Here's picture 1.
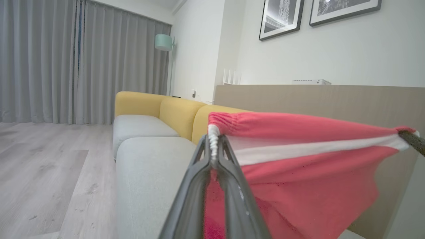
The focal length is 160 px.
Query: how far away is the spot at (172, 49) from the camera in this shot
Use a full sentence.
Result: Looking through the camera, the spot at (172, 49) is about 3.07 meters away.
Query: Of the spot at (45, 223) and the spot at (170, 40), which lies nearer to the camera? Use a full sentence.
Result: Depth-wise, of the spot at (45, 223) and the spot at (170, 40), the nearer is the spot at (45, 223).
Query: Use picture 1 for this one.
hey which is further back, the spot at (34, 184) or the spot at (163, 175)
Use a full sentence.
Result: Of the spot at (34, 184) and the spot at (163, 175), the more distant from the viewpoint is the spot at (34, 184).
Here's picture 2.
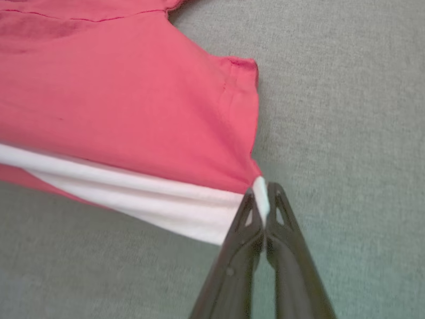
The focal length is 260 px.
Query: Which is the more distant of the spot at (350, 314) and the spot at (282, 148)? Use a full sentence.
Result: Seen from the camera, of the spot at (350, 314) and the spot at (282, 148) the further one is the spot at (282, 148).
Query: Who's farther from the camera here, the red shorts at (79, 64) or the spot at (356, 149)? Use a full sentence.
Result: Between the red shorts at (79, 64) and the spot at (356, 149), the one lying at greater depth is the red shorts at (79, 64).
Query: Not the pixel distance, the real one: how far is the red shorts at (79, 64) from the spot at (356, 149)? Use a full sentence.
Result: From the red shorts at (79, 64) to the spot at (356, 149) it is 0.21 meters.
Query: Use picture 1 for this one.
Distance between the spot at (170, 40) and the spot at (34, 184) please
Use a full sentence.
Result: The real-world distance between the spot at (170, 40) and the spot at (34, 184) is approximately 2.56 meters.
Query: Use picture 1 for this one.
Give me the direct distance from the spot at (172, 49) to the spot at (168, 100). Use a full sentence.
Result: Taking depth into account, the spot at (172, 49) and the spot at (168, 100) are 1.38 meters apart.
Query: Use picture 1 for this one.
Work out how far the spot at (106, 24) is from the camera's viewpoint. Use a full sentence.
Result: The distance from the camera to the spot at (106, 24) comes out to 2.64 meters.
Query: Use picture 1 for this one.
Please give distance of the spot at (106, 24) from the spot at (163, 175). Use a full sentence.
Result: The distance separating the spot at (106, 24) and the spot at (163, 175) is roughly 3.15 meters.
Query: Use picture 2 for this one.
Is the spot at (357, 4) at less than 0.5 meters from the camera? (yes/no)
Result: Yes
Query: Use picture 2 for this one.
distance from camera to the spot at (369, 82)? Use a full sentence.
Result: From the lens, the spot at (369, 82) is about 0.18 meters away.
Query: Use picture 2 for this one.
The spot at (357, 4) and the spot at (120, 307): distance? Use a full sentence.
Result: The spot at (120, 307) lies at a distance from the spot at (357, 4) of about 0.29 meters.
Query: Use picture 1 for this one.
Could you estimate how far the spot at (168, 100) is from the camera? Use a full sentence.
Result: The camera is separated from the spot at (168, 100) by 2.26 meters.
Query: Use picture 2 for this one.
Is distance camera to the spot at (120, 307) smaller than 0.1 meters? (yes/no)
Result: No
